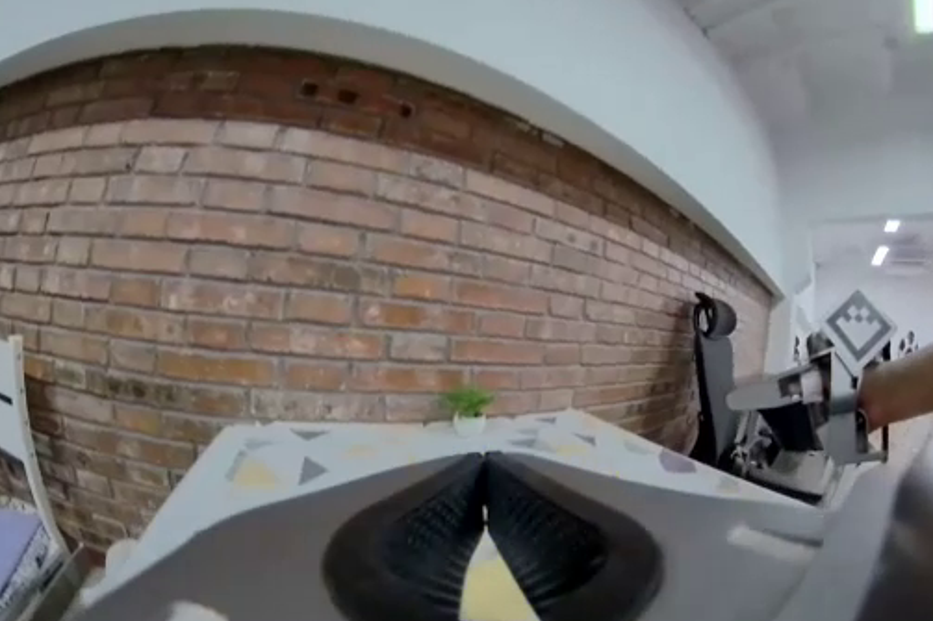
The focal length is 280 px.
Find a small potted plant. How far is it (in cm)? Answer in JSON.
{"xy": [464, 399], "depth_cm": 50.3}
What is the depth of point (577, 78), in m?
0.480
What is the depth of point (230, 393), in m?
0.389
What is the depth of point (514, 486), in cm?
9.3
